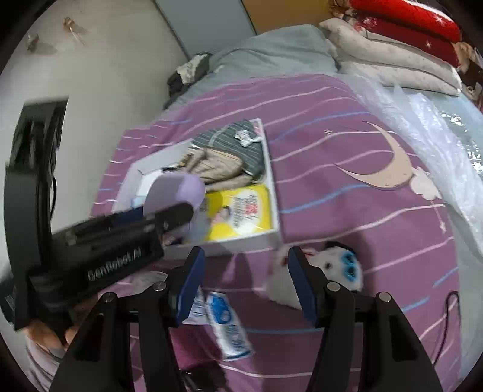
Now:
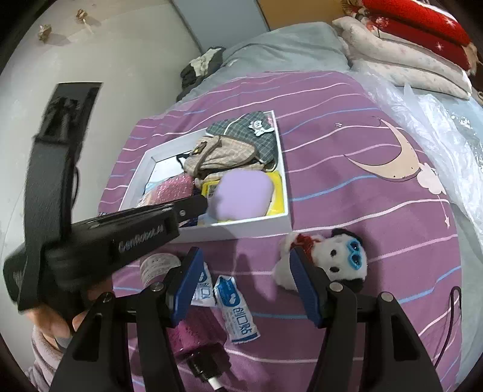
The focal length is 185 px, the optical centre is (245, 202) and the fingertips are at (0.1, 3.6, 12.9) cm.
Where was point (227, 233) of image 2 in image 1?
[215, 249]
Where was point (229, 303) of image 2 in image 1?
[222, 320]
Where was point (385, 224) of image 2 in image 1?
[378, 234]
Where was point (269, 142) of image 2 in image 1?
[256, 153]
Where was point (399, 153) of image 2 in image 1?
[391, 159]
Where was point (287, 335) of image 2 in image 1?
[282, 350]
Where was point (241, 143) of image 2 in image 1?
[227, 155]
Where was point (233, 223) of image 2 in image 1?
[222, 241]
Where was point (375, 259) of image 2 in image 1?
[369, 270]
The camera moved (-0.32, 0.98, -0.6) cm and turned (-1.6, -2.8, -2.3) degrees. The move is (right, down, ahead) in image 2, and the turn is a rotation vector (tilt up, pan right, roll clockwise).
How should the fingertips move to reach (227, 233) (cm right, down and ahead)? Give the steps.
Same point in image 1: (215, 249)
Lens distortion: small
Corrected for the turn = (215, 249) rotated by (1.6, 2.8, 2.3) degrees = (223, 242)
Shift in y = 242 − 233 = 9 px, too small to triangulate
Depth ≈ 19.0 cm
Right of the camera = (x − centre x) × depth / focal length = (227 − 245) × 19.0 / 185 = -1.8 cm
Down from the camera = (y − centre y) × depth / focal length = (233 − 202) × 19.0 / 185 = 3.2 cm
Offset = (right, down, depth) − fingertips = (-1.8, 3.2, 19.0) − (0.1, 3.6, 12.9) = (-1.9, -0.4, 6.1) cm
Between the fingers? no
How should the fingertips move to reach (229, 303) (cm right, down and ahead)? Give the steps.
Same point in image 1: (222, 320)
Lens distortion: too large to triangulate
Depth ≈ 15.7 cm
Right of the camera ≈ -1.5 cm
Down from the camera ≈ 9.6 cm
Offset = (right, down, depth) − fingertips = (-1.5, 9.6, 15.7) − (0.1, 3.6, 12.9) = (-1.6, 6.0, 2.8) cm
Between the fingers? no
